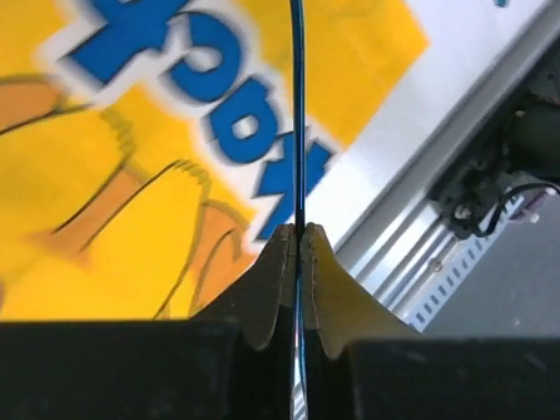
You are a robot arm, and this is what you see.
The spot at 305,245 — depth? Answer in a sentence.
I'd estimate 12.5 cm.

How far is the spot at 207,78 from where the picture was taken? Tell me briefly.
24.7 cm from the camera.

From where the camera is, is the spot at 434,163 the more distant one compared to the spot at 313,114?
Yep.

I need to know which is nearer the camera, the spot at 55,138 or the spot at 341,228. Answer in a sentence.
The spot at 55,138 is in front.

